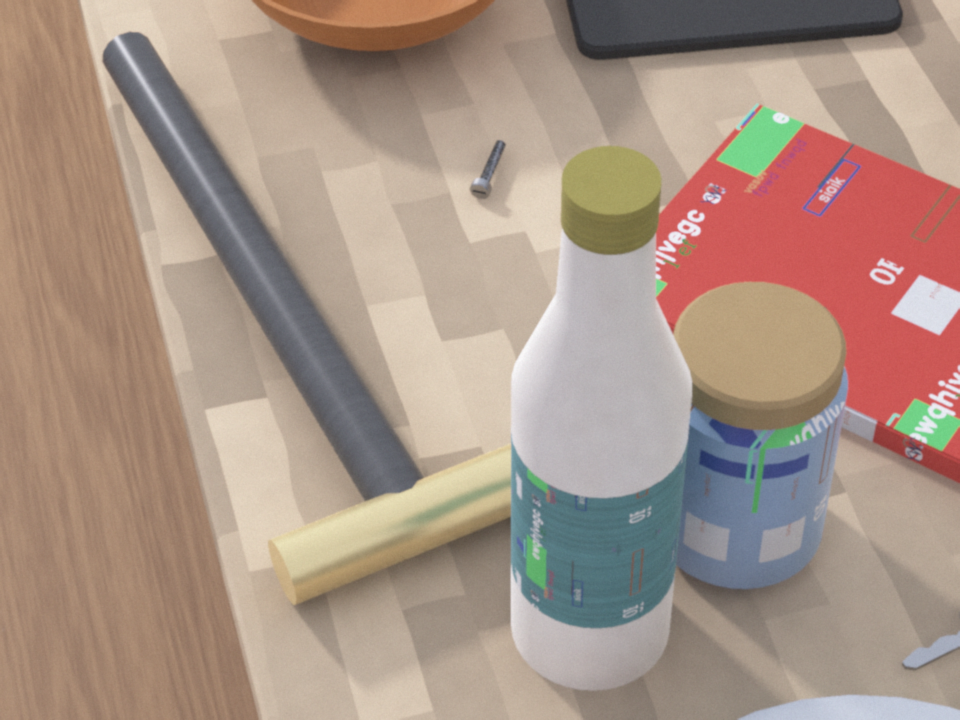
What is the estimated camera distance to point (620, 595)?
76.1 centimetres

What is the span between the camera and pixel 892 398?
0.881 metres

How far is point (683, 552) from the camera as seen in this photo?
82.5 centimetres

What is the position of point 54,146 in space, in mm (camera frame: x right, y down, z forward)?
(-400, -201, 2044)

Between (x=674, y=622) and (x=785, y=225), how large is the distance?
0.687 feet

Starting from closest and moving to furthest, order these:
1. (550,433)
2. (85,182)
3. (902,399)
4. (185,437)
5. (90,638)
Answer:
(550,433) → (902,399) → (90,638) → (185,437) → (85,182)

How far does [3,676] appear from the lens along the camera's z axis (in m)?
1.649

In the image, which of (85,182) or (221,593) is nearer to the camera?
(221,593)

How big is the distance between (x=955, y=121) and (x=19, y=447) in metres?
1.010

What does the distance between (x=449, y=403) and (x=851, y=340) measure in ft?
0.554

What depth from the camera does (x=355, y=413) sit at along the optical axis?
861mm

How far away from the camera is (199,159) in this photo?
96.1cm

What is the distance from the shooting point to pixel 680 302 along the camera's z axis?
918 millimetres

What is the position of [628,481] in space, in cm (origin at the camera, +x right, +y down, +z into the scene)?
(4.9, 4.0, 71.4)

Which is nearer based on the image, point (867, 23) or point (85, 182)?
point (867, 23)

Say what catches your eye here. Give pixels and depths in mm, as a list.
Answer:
- hammer [312,362]: 881 mm
- jar [758,432]: 764 mm

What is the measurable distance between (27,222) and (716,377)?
4.330 ft

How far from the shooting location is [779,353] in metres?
0.767
